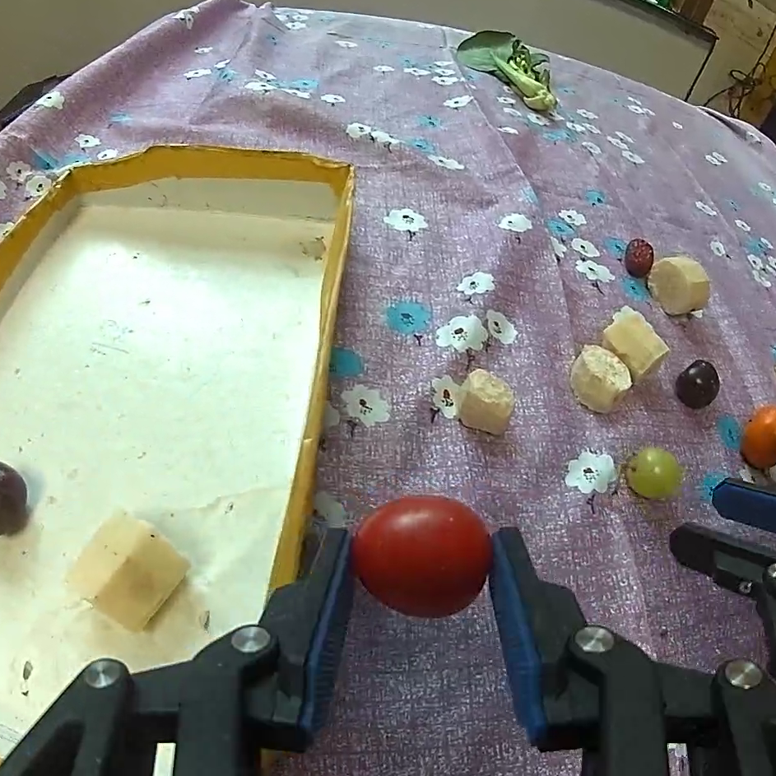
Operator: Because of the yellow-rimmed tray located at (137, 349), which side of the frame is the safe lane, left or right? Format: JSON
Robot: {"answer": "right"}
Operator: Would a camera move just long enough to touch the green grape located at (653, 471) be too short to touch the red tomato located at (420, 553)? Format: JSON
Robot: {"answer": "no"}
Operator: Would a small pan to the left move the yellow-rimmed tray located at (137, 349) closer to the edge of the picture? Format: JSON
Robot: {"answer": "no"}
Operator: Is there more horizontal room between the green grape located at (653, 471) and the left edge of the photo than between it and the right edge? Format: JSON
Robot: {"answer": "yes"}
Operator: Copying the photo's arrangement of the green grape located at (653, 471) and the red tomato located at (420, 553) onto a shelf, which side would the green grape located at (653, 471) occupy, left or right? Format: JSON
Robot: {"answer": "right"}
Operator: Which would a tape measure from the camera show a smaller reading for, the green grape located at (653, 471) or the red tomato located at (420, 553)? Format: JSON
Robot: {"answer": "the red tomato"}
